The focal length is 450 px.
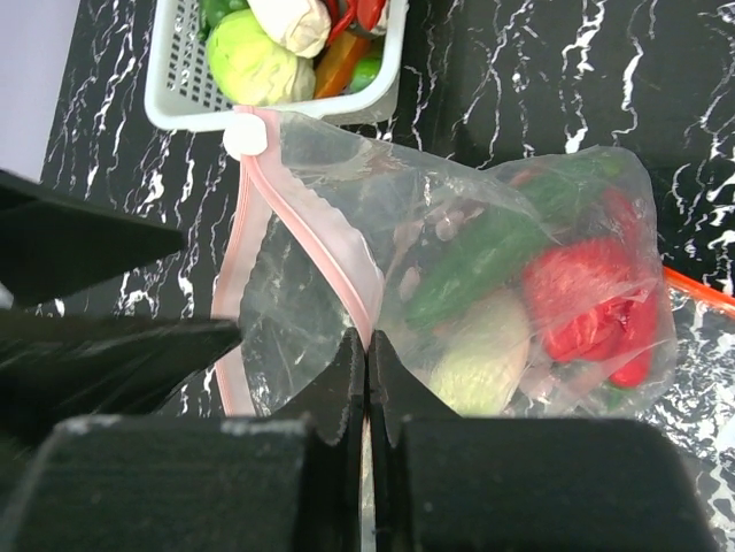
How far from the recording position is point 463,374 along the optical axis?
292 millimetres

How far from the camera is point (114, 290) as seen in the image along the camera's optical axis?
22.55 inches

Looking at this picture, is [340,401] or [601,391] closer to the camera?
[340,401]

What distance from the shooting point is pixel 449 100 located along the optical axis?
17.08 inches

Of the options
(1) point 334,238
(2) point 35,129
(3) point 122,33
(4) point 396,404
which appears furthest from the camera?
(2) point 35,129

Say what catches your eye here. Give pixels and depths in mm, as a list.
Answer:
- white basket [172, 109]: 447 mm
- cabbage [257, 63]: 376 mm
- red pepper [580, 301]: 322 mm

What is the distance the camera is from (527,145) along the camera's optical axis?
401mm

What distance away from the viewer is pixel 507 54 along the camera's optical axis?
16.45 inches

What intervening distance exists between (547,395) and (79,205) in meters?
0.329

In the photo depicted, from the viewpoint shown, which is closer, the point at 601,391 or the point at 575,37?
the point at 601,391

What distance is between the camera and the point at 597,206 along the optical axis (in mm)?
342

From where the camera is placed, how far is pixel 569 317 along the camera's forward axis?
324mm

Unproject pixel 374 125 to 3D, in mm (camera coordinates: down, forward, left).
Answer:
(-159, 461, -3)

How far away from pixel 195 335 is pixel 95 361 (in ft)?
0.110

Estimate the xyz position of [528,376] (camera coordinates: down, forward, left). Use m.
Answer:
(0.073, 0.343, -0.120)

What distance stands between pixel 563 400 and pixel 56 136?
2.471 ft

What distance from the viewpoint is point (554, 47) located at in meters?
0.403
